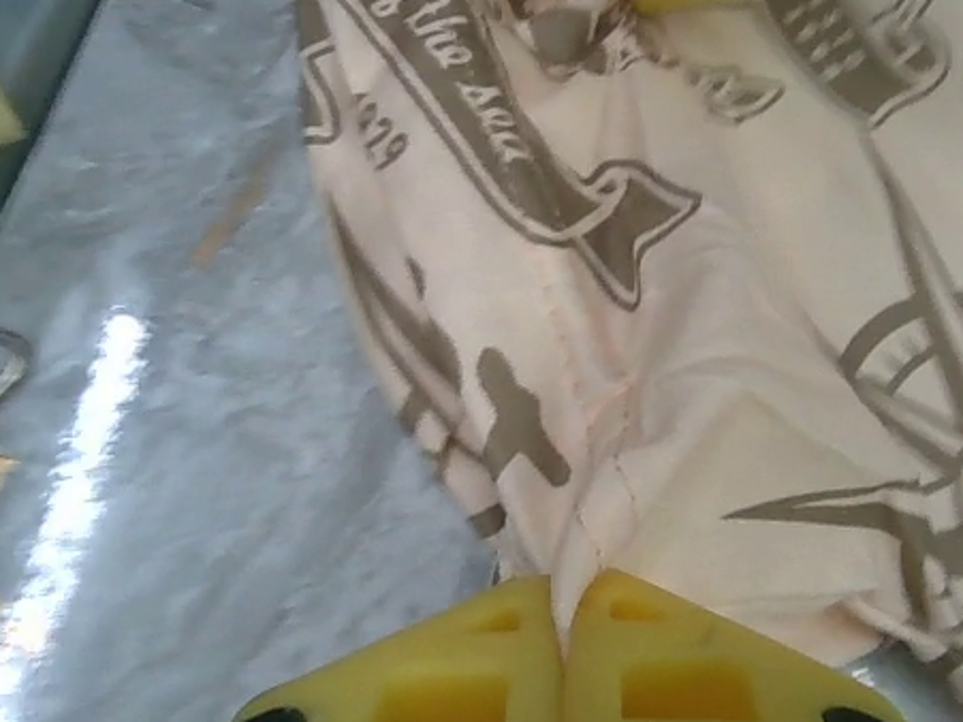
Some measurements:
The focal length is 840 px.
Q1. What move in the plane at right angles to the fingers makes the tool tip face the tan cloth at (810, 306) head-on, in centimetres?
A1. 4.2 right / 1.2 up

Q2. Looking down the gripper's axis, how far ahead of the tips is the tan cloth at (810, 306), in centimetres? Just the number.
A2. 5.5

